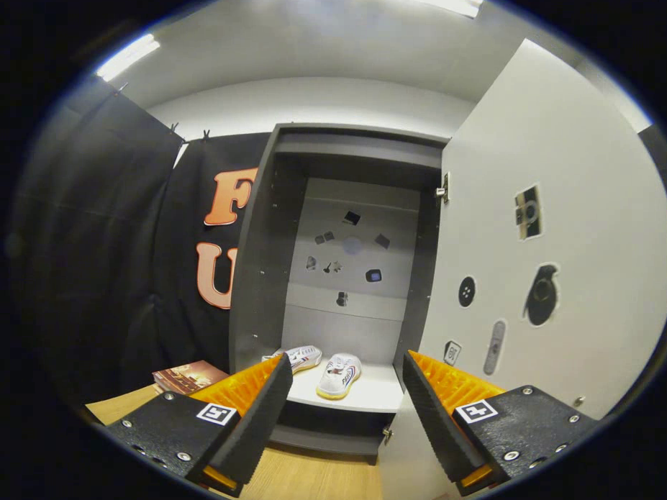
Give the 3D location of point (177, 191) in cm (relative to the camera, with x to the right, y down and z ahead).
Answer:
(-76.9, -33.6, 93.8)

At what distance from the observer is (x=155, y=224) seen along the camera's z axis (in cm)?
90.2

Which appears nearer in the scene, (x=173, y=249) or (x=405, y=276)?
(x=405, y=276)

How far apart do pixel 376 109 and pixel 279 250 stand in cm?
127.9

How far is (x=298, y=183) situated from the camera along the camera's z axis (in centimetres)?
63.9

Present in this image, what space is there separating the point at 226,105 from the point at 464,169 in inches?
70.30

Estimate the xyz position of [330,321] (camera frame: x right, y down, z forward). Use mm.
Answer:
(-10, 234, 649)

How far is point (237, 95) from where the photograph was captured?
1.297 metres

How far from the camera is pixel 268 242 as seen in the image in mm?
510

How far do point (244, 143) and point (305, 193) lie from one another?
1.781 feet

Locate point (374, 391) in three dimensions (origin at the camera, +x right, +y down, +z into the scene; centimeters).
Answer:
(8.6, 36.3, 43.4)

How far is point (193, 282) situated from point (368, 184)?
0.834 metres

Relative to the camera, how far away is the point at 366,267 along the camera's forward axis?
2.195 feet

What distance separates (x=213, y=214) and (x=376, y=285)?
2.467 ft

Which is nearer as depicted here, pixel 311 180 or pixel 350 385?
pixel 350 385

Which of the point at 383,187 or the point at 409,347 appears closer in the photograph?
the point at 409,347

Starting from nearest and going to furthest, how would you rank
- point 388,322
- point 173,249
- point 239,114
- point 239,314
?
point 239,314 < point 388,322 < point 173,249 < point 239,114

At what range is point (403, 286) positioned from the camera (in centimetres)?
64.6

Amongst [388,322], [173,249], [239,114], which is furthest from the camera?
[239,114]

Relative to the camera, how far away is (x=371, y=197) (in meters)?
0.710

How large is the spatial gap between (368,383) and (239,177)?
0.978m

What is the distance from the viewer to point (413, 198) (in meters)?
0.693

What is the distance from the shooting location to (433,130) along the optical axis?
47.54 inches
